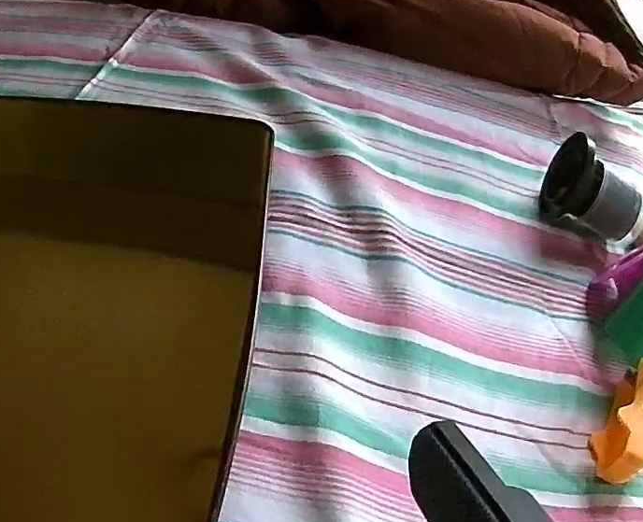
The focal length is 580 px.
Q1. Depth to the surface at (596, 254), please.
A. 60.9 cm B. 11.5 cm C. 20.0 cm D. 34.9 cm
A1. D. 34.9 cm

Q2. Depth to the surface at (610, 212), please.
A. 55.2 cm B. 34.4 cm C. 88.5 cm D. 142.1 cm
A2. B. 34.4 cm

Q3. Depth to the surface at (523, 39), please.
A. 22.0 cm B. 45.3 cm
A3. B. 45.3 cm

